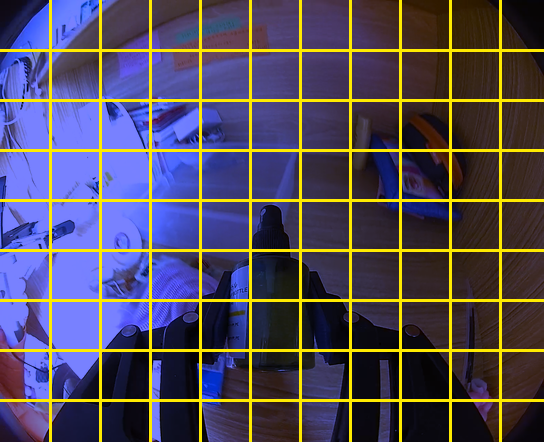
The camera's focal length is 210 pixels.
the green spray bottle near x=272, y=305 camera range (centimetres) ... 8.0
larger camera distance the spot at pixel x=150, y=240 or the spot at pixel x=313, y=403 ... spot at pixel x=150, y=240
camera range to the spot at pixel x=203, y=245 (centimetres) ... 22.9
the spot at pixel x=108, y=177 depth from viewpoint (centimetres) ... 36.7
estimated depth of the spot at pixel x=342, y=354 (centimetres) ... 6.1
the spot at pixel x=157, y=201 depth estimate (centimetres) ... 33.4
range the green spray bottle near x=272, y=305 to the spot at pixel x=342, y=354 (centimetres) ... 3.4
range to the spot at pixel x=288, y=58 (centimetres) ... 28.6
